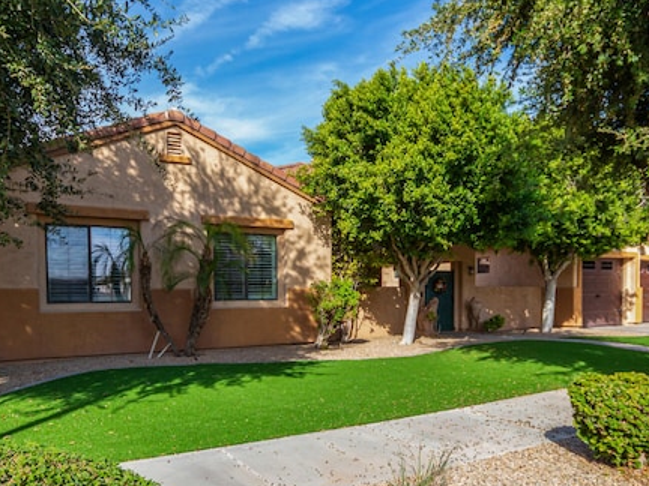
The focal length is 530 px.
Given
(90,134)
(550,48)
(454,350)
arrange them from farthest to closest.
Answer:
(454,350), (90,134), (550,48)

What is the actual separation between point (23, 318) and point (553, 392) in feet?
34.3

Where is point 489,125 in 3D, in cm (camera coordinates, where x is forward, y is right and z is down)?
(1281, 380, -272)

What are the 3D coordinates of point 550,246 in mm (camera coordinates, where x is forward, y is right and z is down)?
(18506, 7604, 158)

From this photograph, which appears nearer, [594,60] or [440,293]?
[594,60]

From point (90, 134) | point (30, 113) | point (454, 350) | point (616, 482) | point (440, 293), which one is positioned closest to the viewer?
point (616, 482)

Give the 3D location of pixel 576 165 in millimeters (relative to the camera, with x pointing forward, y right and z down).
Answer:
(9806, 4440, -1353)

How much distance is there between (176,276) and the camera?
1245 centimetres

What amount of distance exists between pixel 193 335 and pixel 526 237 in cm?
857

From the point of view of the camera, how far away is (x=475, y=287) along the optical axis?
63.9 feet

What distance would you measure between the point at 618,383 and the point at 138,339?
10.3 m

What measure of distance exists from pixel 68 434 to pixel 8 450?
12.7 feet

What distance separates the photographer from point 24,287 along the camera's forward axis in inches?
435

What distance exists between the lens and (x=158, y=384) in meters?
9.11

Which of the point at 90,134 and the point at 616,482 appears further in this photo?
the point at 90,134

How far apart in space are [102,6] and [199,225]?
26.0ft

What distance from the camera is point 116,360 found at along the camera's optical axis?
1151 centimetres

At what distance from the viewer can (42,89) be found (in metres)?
5.17

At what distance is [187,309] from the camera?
1298 cm

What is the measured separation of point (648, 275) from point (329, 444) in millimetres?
23693

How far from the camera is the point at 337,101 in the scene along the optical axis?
14139 millimetres

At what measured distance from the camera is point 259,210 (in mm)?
14259

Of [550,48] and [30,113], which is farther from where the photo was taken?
[550,48]
